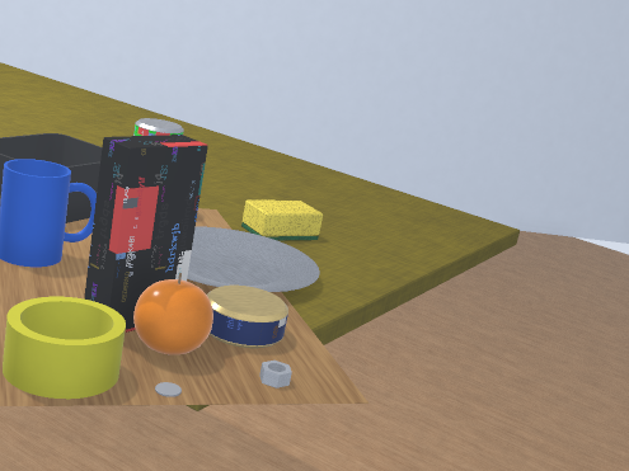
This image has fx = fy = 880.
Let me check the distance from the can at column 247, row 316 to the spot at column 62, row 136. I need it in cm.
approximately 52.9 cm
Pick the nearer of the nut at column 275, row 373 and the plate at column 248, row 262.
the nut
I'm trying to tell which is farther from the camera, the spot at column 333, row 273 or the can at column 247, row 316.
the spot at column 333, row 273
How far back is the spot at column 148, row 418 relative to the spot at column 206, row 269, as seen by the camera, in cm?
approximately 134.3 cm
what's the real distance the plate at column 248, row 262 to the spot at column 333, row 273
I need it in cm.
approximately 11.3 cm
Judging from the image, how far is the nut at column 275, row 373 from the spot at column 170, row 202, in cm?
approximately 19.0 cm
